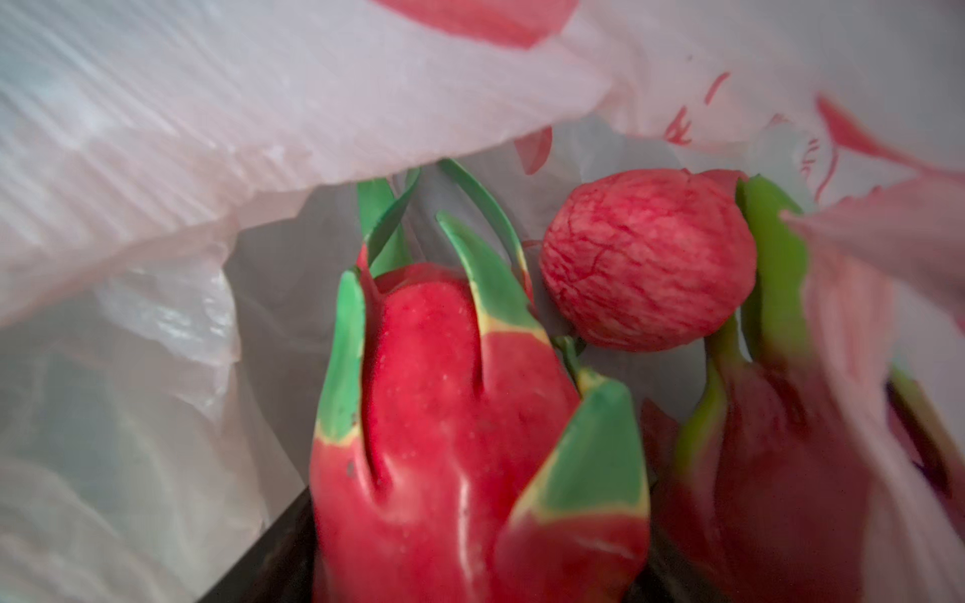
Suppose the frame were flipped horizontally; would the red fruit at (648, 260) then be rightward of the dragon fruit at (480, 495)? no
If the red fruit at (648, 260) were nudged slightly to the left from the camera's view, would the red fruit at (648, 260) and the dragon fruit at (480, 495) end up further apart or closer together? closer together
